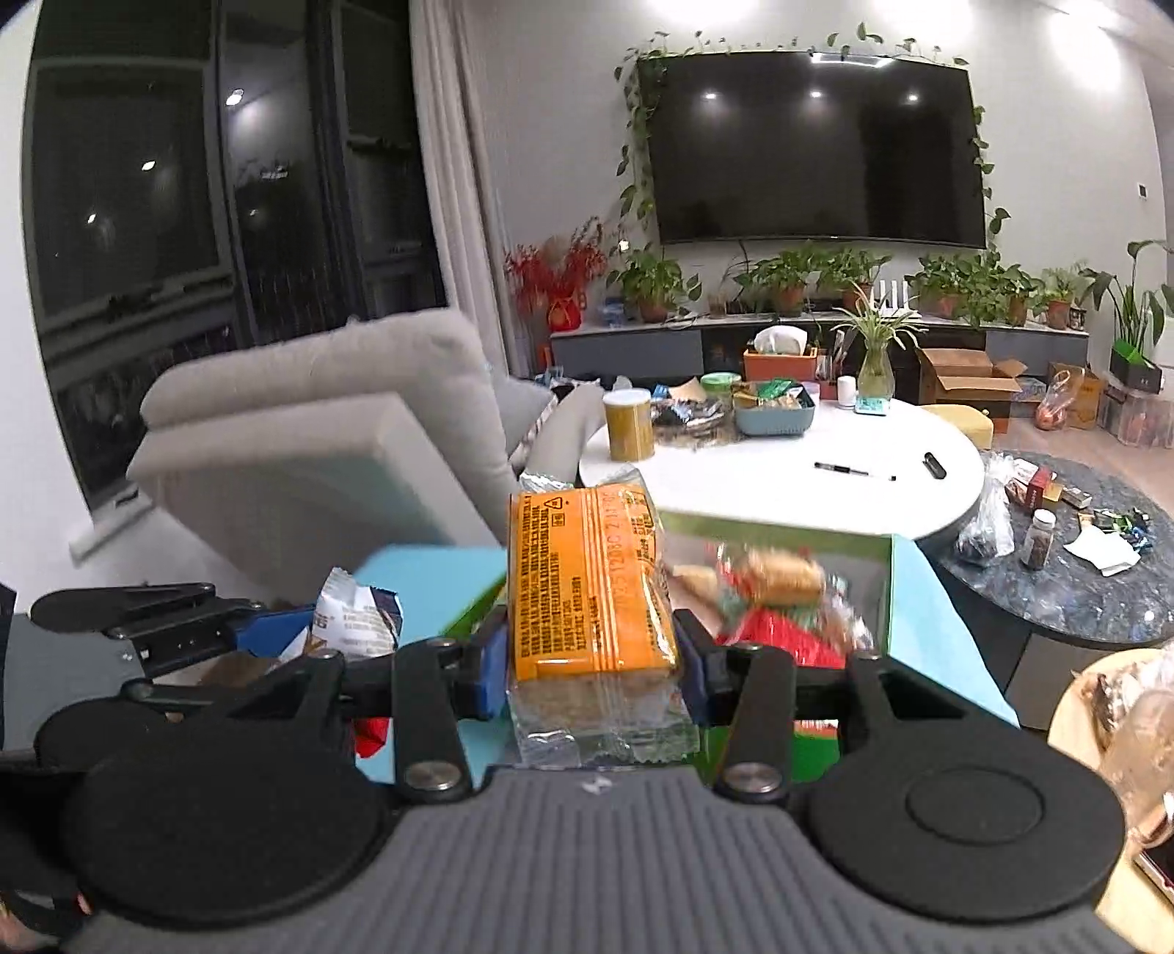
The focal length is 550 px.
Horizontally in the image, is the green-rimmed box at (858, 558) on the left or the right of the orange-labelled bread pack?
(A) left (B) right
B
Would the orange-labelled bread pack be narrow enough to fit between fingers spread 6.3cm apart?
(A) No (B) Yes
B
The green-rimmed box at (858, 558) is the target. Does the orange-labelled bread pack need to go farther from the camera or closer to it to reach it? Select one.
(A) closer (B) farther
B
